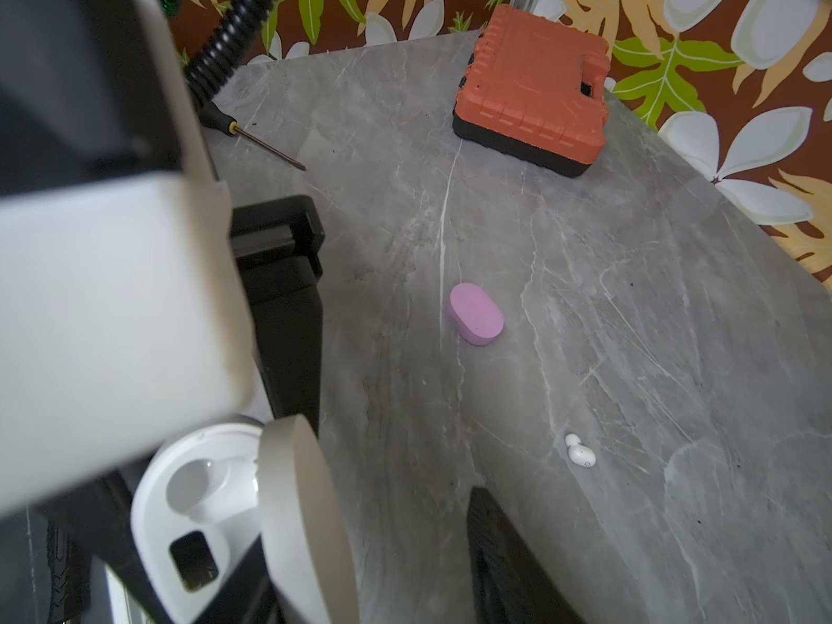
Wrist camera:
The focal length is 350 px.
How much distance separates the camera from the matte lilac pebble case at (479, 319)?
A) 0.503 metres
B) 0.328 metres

B) 0.328 metres

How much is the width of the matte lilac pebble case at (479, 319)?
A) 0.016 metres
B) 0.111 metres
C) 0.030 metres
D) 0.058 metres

D) 0.058 metres

